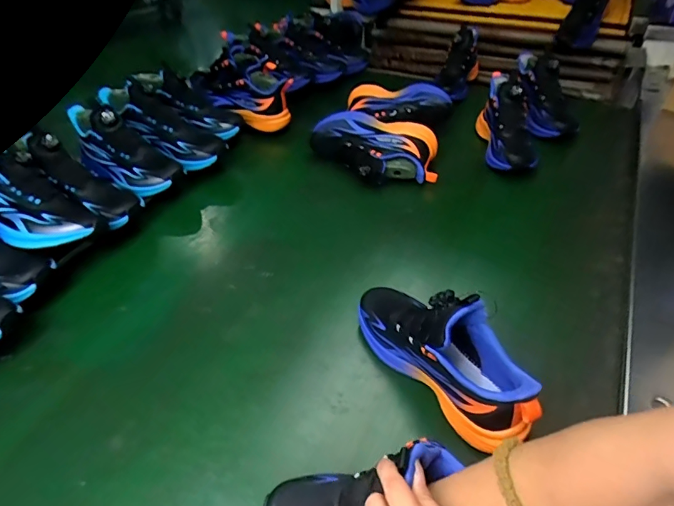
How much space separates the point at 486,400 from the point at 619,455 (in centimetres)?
18.3

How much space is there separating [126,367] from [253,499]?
244mm

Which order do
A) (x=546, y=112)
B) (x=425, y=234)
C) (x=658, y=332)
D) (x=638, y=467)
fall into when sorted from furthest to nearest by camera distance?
(x=658, y=332)
(x=546, y=112)
(x=425, y=234)
(x=638, y=467)

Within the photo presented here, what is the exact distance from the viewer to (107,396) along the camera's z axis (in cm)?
53.7

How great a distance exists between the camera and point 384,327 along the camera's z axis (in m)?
0.534

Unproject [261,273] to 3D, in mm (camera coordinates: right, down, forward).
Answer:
(-118, 32, 682)

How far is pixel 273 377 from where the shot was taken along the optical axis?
54.6 centimetres

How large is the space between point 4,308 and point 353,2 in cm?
140.5

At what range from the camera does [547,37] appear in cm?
148.2

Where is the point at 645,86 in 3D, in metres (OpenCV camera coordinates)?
(0.845, -0.455, 1.201)

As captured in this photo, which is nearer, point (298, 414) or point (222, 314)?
point (298, 414)

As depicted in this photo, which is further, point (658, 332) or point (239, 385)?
point (658, 332)

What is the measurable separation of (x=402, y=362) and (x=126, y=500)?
0.327 metres

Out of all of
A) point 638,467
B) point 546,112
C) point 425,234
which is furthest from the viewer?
point 546,112

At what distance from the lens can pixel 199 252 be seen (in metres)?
0.730

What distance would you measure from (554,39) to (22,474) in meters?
1.728

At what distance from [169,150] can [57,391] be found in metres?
0.491

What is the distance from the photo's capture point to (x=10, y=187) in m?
0.680

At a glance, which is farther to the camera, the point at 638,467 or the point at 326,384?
the point at 326,384

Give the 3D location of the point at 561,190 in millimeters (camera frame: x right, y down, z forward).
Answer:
(449, -124, 877)

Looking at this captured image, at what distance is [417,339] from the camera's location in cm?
47.9

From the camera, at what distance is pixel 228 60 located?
3.549 ft

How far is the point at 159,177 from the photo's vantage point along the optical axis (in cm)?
80.1
